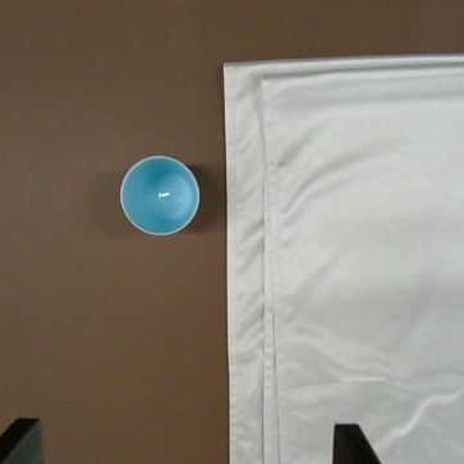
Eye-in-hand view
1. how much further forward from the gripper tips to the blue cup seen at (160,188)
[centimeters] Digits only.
40.5
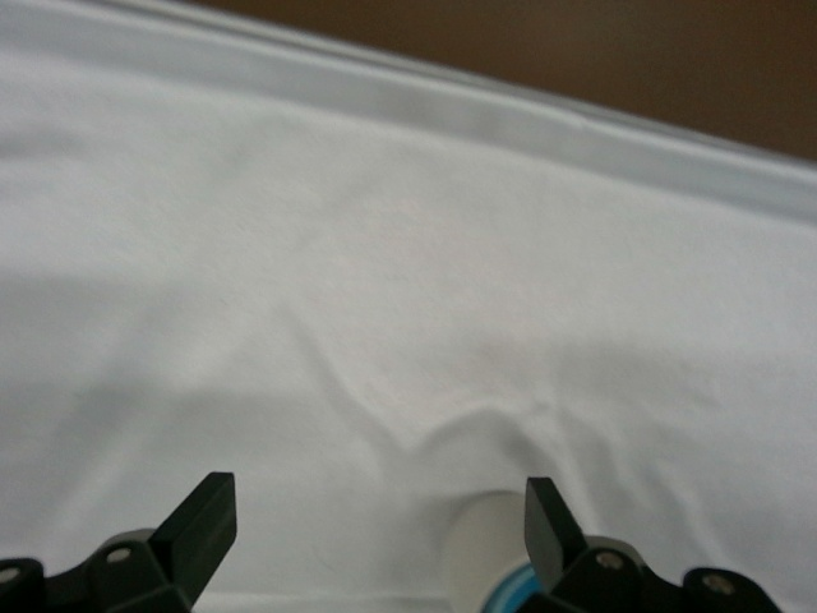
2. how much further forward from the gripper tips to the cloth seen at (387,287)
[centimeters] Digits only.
15.4
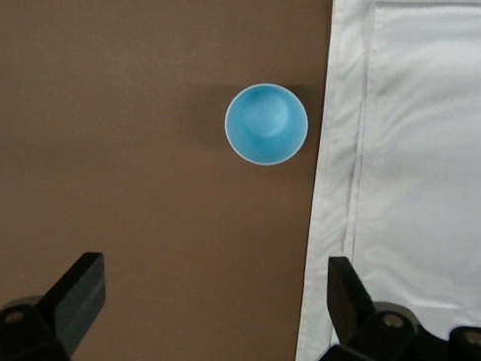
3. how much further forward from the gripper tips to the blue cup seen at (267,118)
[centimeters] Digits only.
27.4
